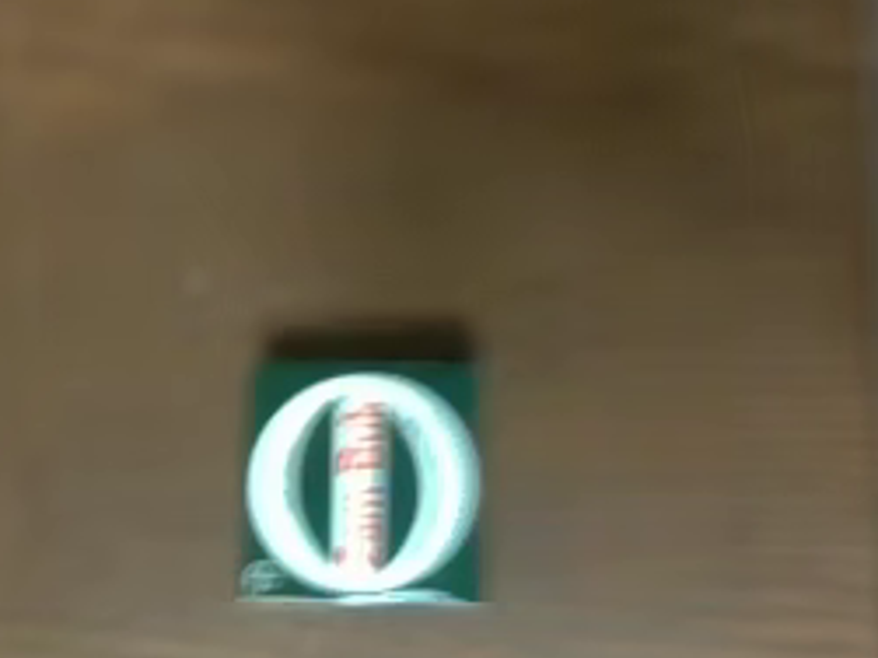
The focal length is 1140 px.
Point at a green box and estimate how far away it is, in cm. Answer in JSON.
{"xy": [365, 481], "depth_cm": 29.3}
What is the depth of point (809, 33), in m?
0.32
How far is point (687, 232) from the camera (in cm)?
31.6
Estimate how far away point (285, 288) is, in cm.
33.0
